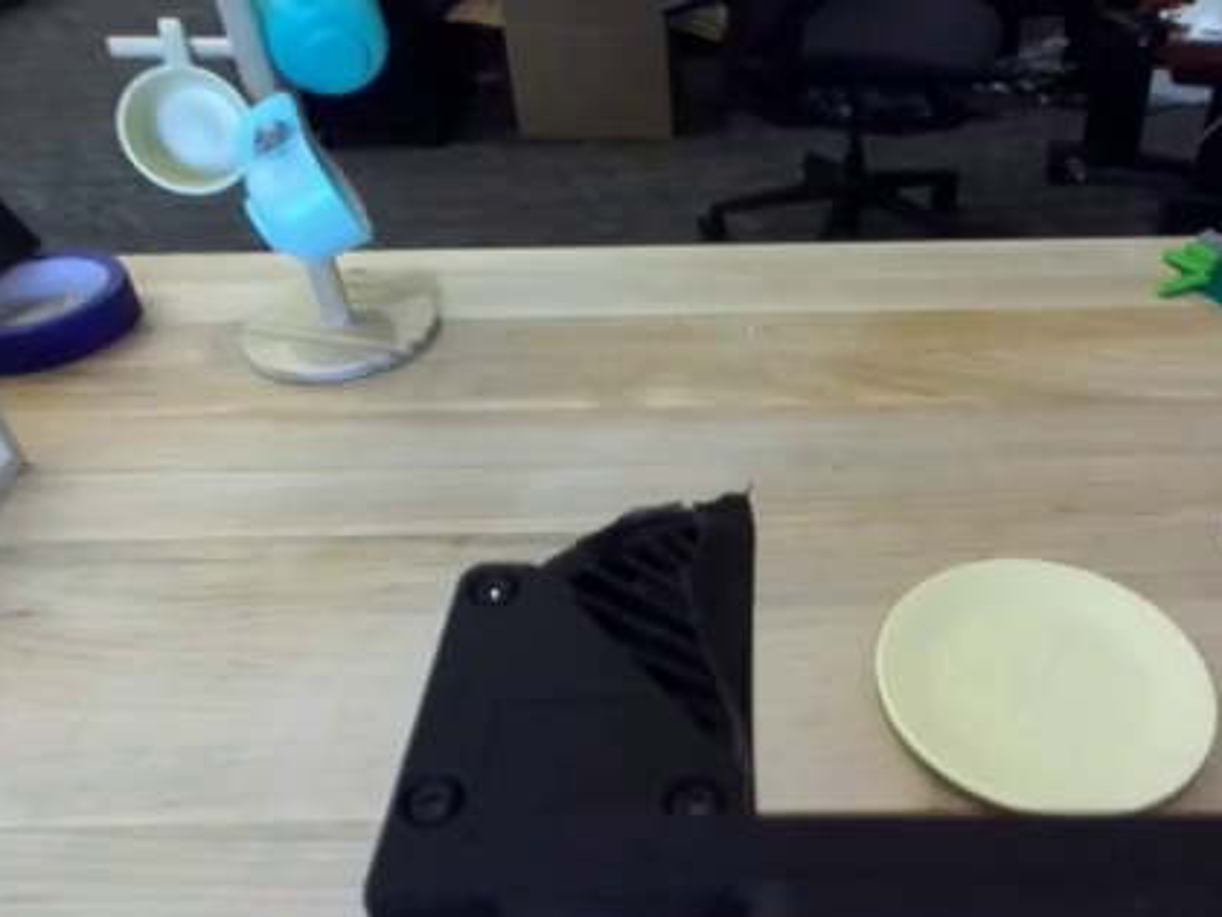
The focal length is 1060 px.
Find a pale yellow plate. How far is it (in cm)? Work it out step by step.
Location: (1043, 676)
Edge pixels: (880, 685), (1211, 685)
Apparent size = 1211 - 880 = 331 px
Actual size ~ 11.4 cm
Depth = focal length * actual size / apparent size = 1060 * 11.4 / 331 = 36.5 cm
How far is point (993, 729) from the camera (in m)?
0.36
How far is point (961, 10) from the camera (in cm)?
234.4
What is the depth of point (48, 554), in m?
0.44
